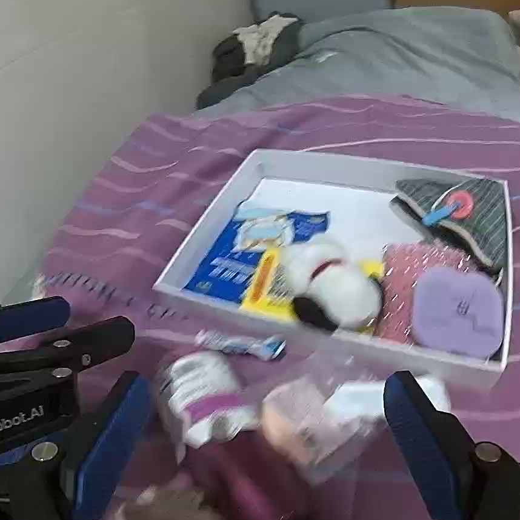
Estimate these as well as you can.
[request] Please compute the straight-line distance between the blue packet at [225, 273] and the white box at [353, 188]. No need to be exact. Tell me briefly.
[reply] Roughly 160 millimetres in a straight line.
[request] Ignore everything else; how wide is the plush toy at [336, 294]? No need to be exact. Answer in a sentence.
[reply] My estimate is 49 millimetres.
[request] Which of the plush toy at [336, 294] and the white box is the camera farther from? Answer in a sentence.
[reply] The white box lies farther out.
